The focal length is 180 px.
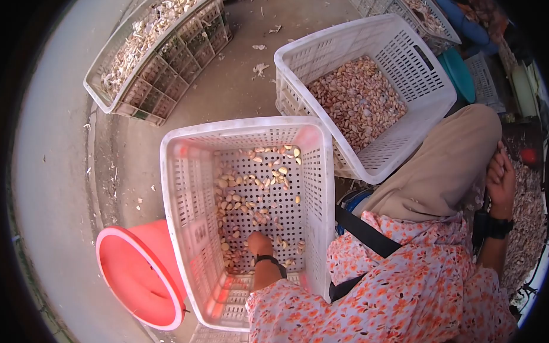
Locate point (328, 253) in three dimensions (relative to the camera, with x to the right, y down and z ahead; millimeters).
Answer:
(107, 164, 327)

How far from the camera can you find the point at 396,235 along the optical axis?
0.223 meters

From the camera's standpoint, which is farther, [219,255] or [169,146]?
[219,255]

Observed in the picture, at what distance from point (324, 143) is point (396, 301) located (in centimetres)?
29.4

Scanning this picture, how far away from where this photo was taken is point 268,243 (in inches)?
21.19

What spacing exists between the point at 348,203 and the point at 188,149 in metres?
0.511

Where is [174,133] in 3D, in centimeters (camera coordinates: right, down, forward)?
(-21.5, -8.4, 34.2)

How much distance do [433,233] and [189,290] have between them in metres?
0.538

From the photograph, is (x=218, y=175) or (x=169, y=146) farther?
(x=218, y=175)

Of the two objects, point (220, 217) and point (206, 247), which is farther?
point (220, 217)

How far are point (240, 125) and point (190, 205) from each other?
26.0 cm

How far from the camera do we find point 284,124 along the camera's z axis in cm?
33.9

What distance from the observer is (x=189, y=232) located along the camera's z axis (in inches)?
15.95

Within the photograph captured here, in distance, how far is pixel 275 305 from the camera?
23.2 cm

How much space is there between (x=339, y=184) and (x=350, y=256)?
0.406 m

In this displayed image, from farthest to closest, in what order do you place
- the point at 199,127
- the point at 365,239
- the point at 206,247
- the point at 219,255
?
the point at 219,255
the point at 206,247
the point at 199,127
the point at 365,239

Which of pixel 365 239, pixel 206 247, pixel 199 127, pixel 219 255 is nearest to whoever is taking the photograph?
pixel 365 239

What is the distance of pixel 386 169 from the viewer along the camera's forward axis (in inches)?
13.40

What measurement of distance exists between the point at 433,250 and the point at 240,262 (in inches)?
25.49

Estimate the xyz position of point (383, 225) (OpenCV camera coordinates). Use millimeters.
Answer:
(176, 86, 247)

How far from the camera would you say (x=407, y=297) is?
0.127m

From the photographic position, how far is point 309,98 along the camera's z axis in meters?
0.335

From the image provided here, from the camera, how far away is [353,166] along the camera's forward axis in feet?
1.123
